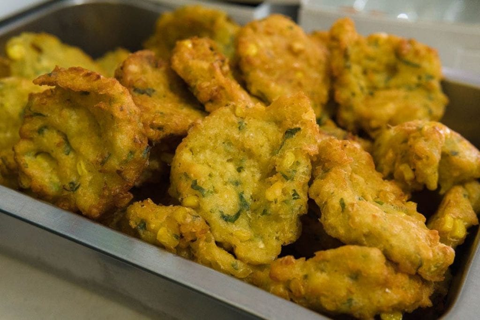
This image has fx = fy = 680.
grip width for the golden brown fritter at (249, 174) (inches)	2.4
depth to the golden brown fritter at (249, 174) (inches)	12.1
